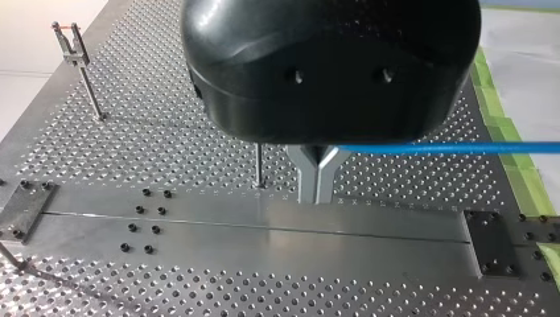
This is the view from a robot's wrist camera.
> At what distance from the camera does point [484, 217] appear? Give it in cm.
That's 55.7 centimeters.
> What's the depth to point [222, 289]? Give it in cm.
47.9 centimeters from the camera.
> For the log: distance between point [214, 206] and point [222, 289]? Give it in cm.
12.5 centimeters or so.
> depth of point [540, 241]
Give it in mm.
Point [540, 241] sits about 537 millimeters away.
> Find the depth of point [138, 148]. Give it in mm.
That's 635 millimeters.
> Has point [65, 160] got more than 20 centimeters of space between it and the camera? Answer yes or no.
yes
